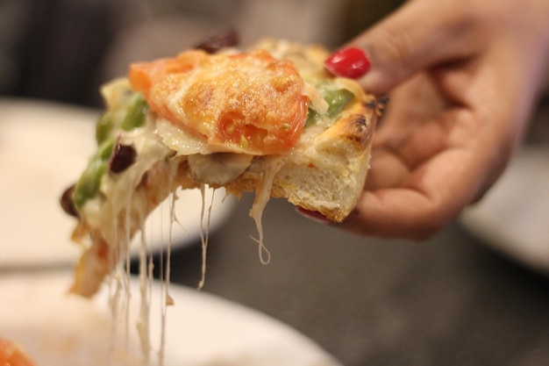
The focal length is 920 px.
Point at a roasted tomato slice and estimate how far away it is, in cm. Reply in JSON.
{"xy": [227, 99], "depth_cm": 27.2}
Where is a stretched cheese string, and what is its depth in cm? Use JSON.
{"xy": [262, 204], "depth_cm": 27.6}
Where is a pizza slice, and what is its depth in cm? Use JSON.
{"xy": [219, 142], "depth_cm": 26.5}
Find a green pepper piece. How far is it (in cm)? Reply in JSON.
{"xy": [93, 174], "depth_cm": 30.0}
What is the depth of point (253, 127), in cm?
26.9
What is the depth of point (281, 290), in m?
0.42
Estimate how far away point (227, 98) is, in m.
0.27
